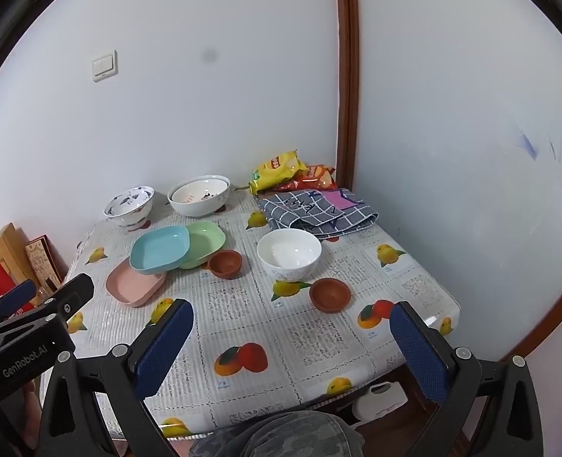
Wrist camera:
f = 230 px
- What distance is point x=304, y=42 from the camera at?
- About 59.5 cm.
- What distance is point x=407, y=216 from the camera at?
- About 62.9 cm.
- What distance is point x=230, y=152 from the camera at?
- About 74.3 cm.
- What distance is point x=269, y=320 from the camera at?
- About 37.3 cm.
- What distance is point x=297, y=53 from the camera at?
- About 61.5 cm.
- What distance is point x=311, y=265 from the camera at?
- About 40.7 cm.
